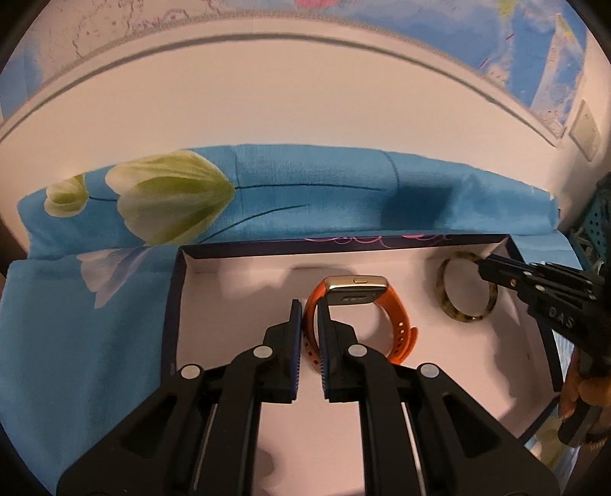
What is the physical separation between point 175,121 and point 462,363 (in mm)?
291

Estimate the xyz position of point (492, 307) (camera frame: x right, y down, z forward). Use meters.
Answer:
(0.157, 0.053, 0.148)

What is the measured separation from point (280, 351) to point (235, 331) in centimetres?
6.3

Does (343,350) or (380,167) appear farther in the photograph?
(380,167)

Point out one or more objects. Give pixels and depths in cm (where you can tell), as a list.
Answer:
- orange-strapped watch (359, 306): 15.0 cm
- mottled bangle (467, 289)
- shallow white-lined box (532, 335)
- white-floored box (236, 306): 14.0 cm
- blue floral cloth (77, 324)
- blue flowered cloth (95, 289)

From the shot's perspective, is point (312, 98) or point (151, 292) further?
point (312, 98)

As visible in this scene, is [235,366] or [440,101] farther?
[440,101]

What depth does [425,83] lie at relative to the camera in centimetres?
14.7

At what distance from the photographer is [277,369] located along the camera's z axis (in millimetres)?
70

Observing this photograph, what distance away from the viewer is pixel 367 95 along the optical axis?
15.8 centimetres

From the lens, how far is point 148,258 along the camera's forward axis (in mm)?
146

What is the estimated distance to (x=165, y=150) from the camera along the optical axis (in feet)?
0.535

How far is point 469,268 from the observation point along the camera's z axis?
18.1cm

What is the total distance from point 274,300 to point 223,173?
10.8cm

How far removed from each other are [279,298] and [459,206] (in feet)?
0.769

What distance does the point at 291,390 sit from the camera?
0.202ft

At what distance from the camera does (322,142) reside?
188 millimetres

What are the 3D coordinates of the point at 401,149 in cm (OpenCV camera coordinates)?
(9.2, -9.4, 20.3)
